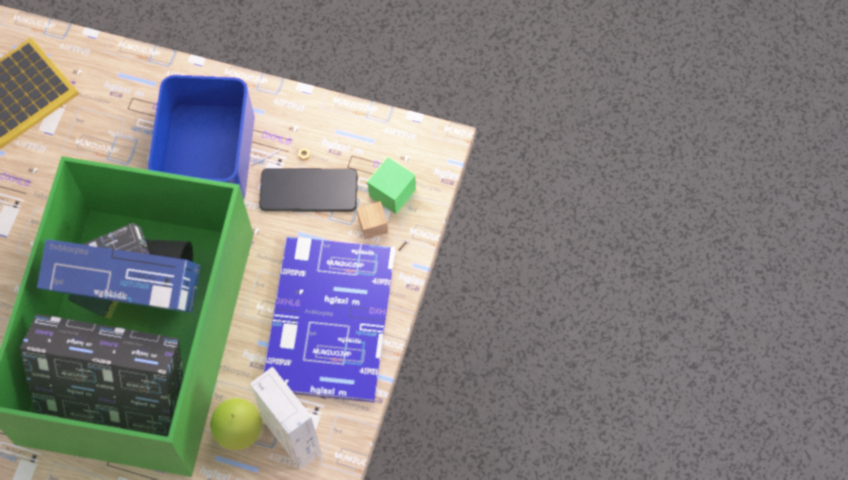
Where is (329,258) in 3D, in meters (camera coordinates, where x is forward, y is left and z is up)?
(2.284, 0.140, -0.027)

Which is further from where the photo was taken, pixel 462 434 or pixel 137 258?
pixel 462 434

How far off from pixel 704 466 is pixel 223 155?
3.524 ft

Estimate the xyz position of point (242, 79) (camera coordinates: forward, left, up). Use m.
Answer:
(2.325, 0.274, 0.242)

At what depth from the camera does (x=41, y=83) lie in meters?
2.42

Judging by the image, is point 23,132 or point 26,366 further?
point 23,132

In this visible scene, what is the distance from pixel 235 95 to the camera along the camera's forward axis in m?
2.37

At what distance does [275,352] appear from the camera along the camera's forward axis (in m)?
2.23

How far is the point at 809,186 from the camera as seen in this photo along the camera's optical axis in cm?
303.0

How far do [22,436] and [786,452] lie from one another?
139.8cm

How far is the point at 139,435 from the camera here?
201.7 cm

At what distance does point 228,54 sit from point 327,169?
90.9cm

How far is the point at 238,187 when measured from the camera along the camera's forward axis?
2161 millimetres

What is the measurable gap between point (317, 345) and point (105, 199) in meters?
0.39

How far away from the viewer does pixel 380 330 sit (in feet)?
7.34

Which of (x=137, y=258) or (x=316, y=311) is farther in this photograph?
(x=316, y=311)

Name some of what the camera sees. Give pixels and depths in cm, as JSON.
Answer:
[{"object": "box", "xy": [119, 276], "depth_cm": 208.1}, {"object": "phone", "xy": [308, 190], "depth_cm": 233.7}]

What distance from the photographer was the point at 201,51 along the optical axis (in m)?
3.18
